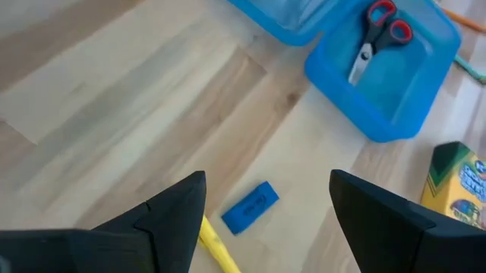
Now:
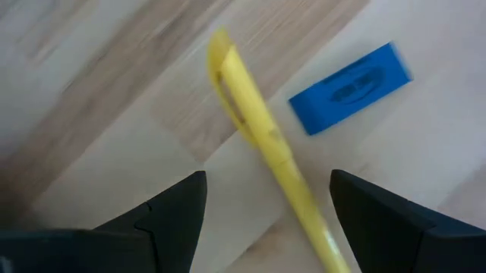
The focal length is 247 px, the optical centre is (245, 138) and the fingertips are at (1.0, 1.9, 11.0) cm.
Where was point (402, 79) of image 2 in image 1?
[274, 199]
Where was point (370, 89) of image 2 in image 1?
[261, 206]
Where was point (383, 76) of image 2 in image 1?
[266, 198]
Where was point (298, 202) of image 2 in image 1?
out of view
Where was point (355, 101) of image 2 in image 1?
[255, 213]
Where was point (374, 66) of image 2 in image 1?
[261, 194]
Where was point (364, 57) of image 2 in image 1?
[255, 188]
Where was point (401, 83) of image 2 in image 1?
[274, 202]
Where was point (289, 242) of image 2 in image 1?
out of view
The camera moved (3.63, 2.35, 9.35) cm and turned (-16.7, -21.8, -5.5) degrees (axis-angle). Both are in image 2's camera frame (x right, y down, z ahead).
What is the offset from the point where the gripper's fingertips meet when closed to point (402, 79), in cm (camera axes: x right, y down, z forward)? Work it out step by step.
In image 1: (274, 199)
Lens distortion: small
With the camera's turn undone = (274, 199) rotated by (16.7, 21.8, 5.5) degrees = (373, 135)
Shift in y = 135 - 79 = 56 px
Pixels from centre = 135 - 138 = -3 px
Depth = (focal length · move down - pixels from centre · move ahead) / shift = (247 · 2.35 - (-3) · 9.35) / 56 = (580.45 - (-28.05)) / 56 = 608.5 / 56 = 10.9 cm
Right of the camera = (x - centre x) · depth / focal length = (402 - 245) · 10.9 / 247 = 6.9 cm
Down from the camera = (y - centre y) · depth / focal length = (79 - 138) · 10.9 / 247 = -2.6 cm
From the fingertips = (right, down, depth) - fingertips = (6.9, -2.6, 10.9) - (1.0, 1.9, 11.0) = (5.9, -4.5, -0.1) cm
Between the fingers? no
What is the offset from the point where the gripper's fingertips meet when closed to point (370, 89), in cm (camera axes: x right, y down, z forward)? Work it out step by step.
In image 1: (261, 206)
Lens distortion: small
With the camera's turn undone = (261, 206) rotated by (16.7, 21.8, 5.5) degrees = (357, 141)
Shift in y = 141 - 89 = 52 px
Pixels from centre = 141 - 138 = 3 px
Depth = (focal length · move down - pixels from centre · move ahead) / shift = (247 · 2.35 - 3 · 9.35) / 52 = (580.45 - 28.05) / 52 = 552.4 / 52 = 10.6 cm
Right of the camera = (x - centre x) · depth / focal length = (370 - 245) · 10.6 / 247 = 5.4 cm
Down from the camera = (y - centre y) · depth / focal length = (89 - 138) · 10.6 / 247 = -2.1 cm
From the fingertips = (right, down, depth) - fingertips = (5.4, -2.1, 10.6) - (1.0, 1.9, 11.0) = (4.4, -4.0, -0.4) cm
Between the fingers? no
